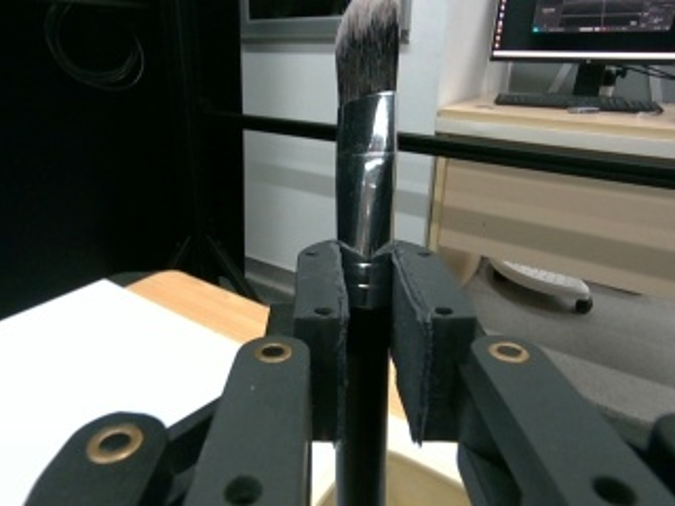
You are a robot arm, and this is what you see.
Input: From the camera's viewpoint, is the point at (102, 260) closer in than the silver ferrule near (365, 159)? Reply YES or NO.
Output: NO.
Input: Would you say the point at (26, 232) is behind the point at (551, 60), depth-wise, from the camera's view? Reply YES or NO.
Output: NO.
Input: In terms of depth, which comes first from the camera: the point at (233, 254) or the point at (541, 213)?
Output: The point at (541, 213).
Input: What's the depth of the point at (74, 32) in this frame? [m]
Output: 1.24 m.
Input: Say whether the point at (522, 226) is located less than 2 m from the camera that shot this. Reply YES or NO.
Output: YES.
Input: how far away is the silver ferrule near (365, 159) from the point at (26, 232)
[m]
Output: 1.48 m.
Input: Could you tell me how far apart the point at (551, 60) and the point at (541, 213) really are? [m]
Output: 0.56 m.
